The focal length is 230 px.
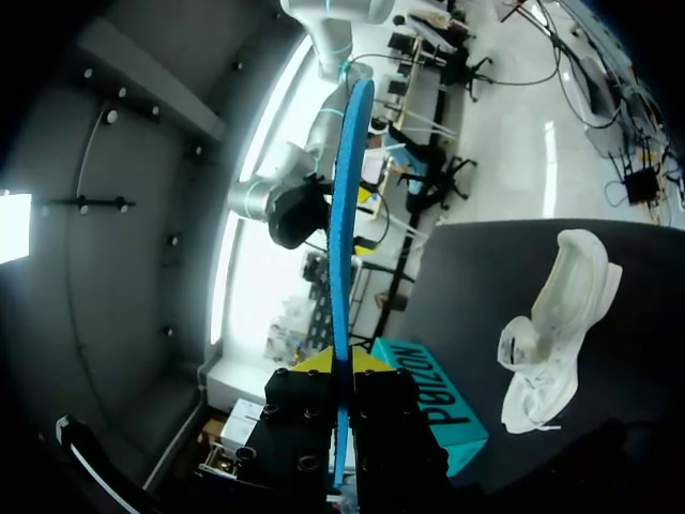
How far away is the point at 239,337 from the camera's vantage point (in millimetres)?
3361

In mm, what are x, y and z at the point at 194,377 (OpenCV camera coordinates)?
(-2494, 1919, 2823)

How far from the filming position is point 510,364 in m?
0.160

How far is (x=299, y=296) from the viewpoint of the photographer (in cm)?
298.6

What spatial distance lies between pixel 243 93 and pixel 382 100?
207.3 centimetres

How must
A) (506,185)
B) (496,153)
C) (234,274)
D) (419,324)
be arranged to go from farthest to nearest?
(234,274) → (496,153) → (506,185) → (419,324)

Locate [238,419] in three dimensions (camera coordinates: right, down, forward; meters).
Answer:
(-1.469, 2.187, 2.354)

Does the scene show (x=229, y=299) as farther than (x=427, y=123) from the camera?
Yes

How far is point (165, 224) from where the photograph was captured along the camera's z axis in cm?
223.1

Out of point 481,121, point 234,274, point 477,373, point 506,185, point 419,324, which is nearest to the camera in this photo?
point 477,373

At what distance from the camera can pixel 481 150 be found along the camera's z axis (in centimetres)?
171.6

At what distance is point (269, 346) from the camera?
3.360 meters

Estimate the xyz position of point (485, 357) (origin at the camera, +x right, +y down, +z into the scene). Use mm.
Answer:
(290, 192, 366)

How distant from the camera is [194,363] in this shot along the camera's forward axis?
2.951 meters

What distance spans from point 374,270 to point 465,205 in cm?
156.9

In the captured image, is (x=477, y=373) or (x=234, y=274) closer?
(x=477, y=373)

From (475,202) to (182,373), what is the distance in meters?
4.666

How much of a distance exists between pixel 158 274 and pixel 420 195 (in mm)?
3365

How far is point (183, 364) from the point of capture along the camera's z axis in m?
2.836

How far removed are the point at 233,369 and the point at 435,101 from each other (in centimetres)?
559.7

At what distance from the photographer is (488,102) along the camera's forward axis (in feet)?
5.085

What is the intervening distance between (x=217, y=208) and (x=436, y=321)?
9.841ft

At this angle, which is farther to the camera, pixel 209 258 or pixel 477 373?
pixel 209 258
